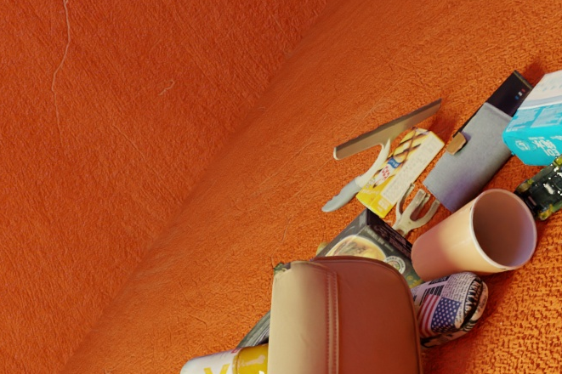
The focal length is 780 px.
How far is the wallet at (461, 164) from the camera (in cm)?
94.3
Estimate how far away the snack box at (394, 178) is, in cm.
113.9
